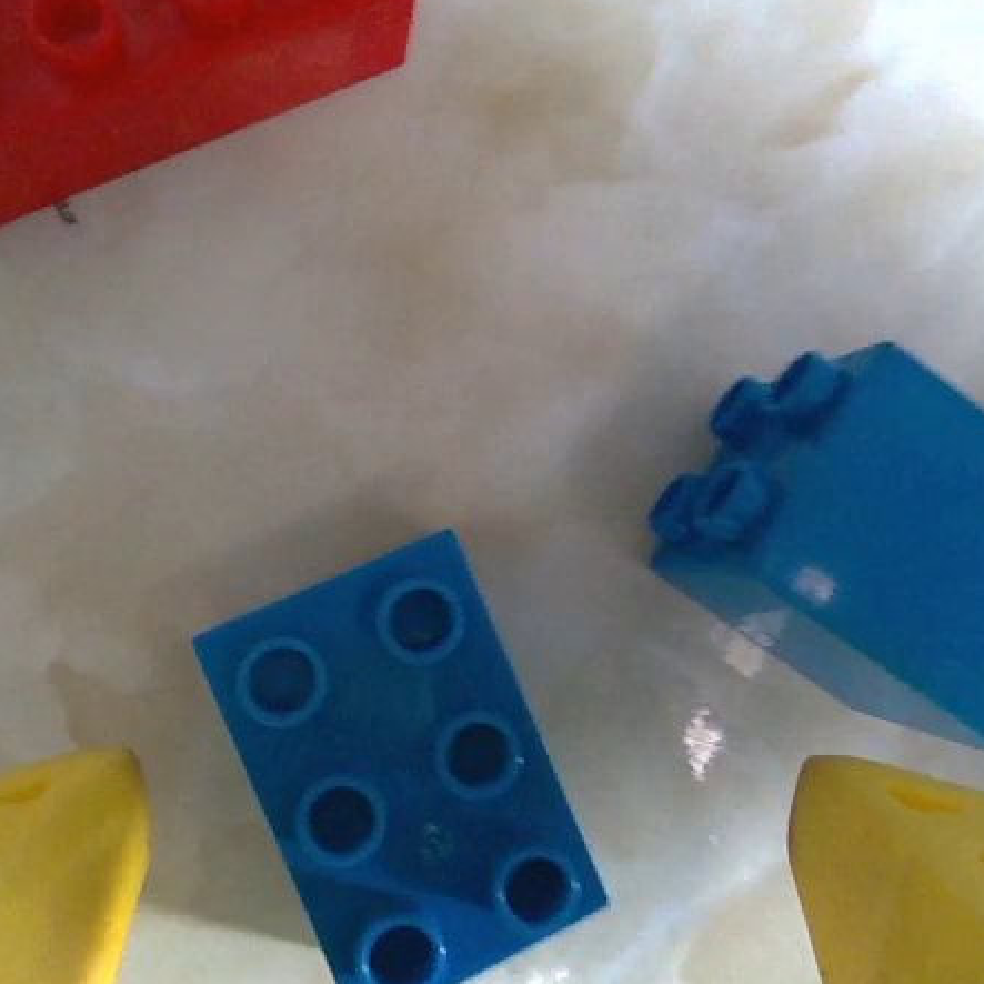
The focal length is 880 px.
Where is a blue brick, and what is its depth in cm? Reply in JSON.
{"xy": [400, 791], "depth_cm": 9.7}
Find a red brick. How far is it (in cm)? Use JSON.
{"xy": [101, 49], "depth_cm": 9.5}
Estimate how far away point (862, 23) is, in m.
0.14
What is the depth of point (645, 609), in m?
0.12
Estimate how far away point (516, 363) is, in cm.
12.3
